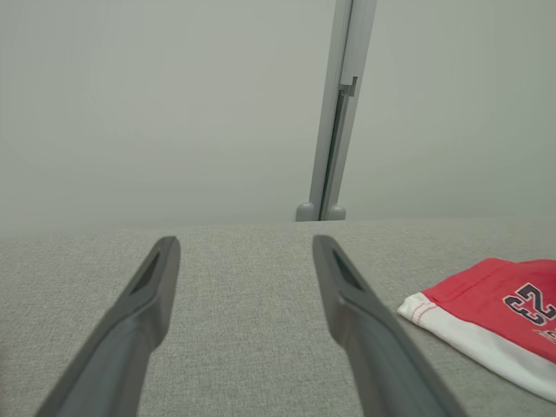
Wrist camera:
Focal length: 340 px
Query: I need to know which of pixel column 544, row 254 and pixel column 75, row 374 is farther from the camera.
Result: pixel column 544, row 254
Query: what's the real distance pixel column 544, row 254 to pixel column 321, row 16
I need it in m.
Result: approximately 0.493 m
Query: Judging by depth only, is pixel column 237, row 6 nearer to the viewer than pixel column 150, row 397?
Result: nope
Query: does pixel column 101, row 264 exceed 0.1 m in distance from the camera
Result: yep
Query: Pixel column 321, row 16 — depth, in m?
Result: approximately 0.600 m
